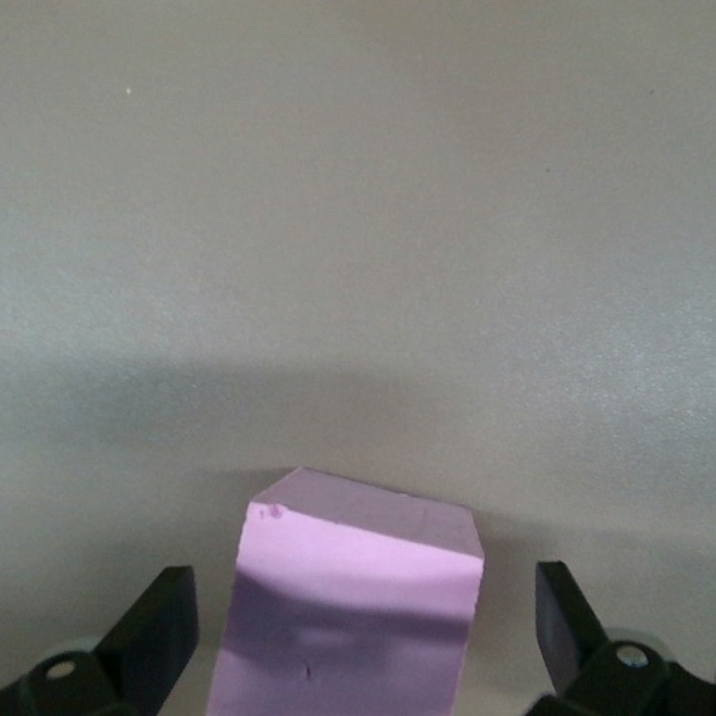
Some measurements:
how to center the jaws on the pink block seen at x=351, y=613? left or right, up or down, how much
3 mm to the left, 4 mm down
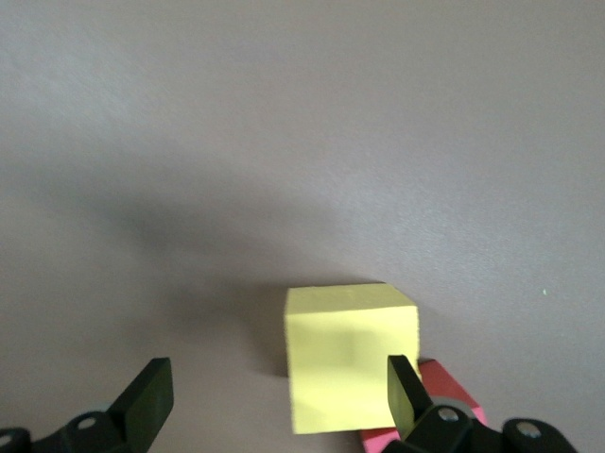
how to center the jaws on the yellow block seen at x=350, y=367? left or right, up or down, how much
A. 32 mm to the right, 7 mm down
B. 32 mm to the left, 7 mm down
A.
